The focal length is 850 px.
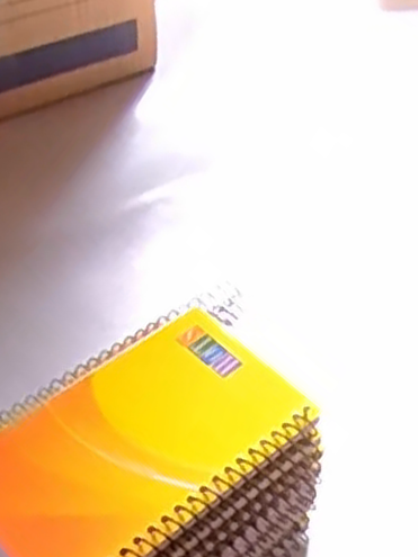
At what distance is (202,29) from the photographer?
0.750m

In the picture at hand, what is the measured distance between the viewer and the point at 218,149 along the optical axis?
0.655 m

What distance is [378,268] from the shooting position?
0.622m

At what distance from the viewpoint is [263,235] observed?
614 mm

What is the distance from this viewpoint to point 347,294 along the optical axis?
60.7 centimetres

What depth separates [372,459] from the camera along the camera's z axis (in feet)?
1.551

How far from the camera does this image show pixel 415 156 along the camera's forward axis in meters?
0.681

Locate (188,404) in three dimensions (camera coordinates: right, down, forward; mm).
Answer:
(-8, 53, 357)

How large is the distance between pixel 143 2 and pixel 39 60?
0.091 meters

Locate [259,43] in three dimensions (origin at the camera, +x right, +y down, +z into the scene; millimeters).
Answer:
(45, -208, 754)

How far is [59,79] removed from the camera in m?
0.660

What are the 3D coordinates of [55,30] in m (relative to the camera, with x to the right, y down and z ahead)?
(-0.112, -0.182, 0.632)

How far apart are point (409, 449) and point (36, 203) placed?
0.293 m

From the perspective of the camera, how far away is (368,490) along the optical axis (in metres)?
0.450

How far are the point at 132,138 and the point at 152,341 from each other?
11.77 inches
